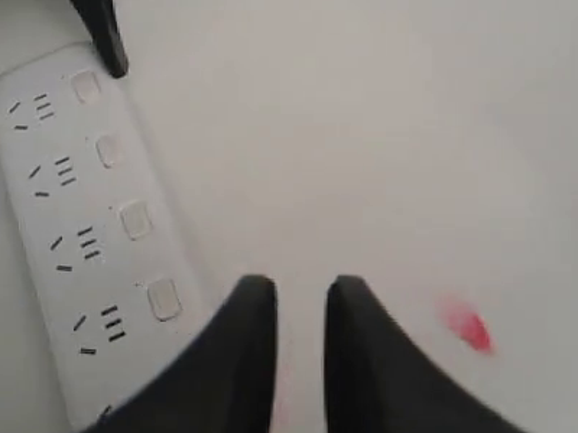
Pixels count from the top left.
Q1. how much further does the gripper need to advance to be level with the power strip
a: 12.4 cm
b: 19.1 cm
c: 29.4 cm
A1. b

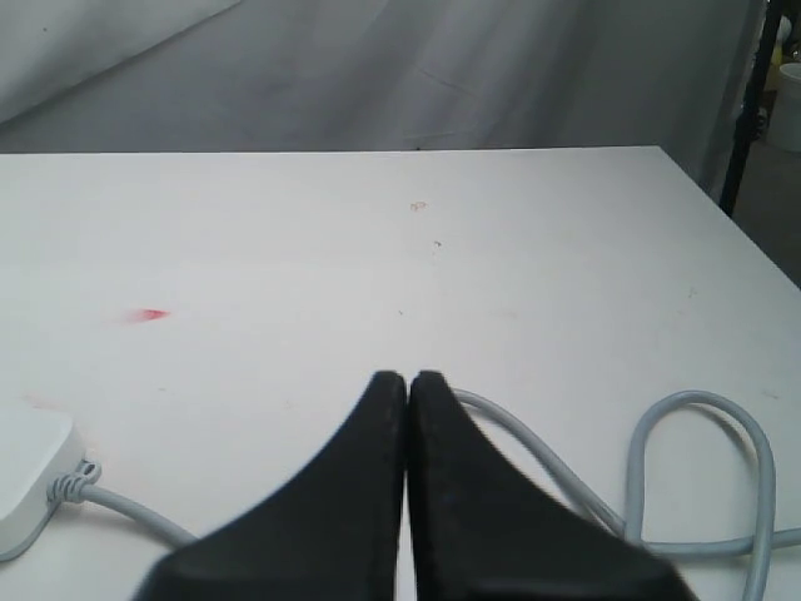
Q2. how much further does the gripper need to advance to be level with the power strip seen at [40, 441]
a: 15.3 cm
b: 9.4 cm
A2. a

